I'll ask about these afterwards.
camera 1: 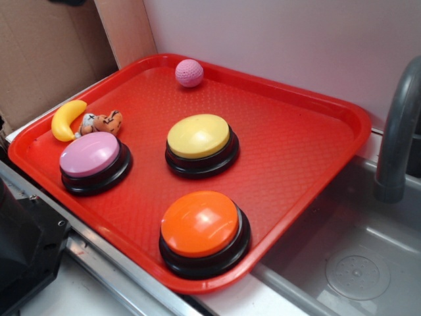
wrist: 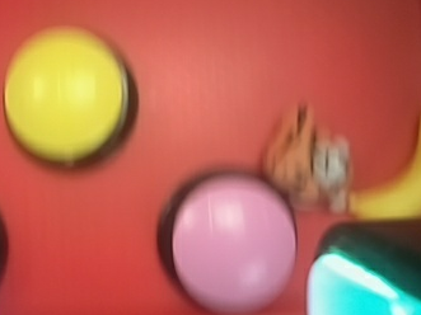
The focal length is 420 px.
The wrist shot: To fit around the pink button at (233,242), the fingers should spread 7.1 cm.
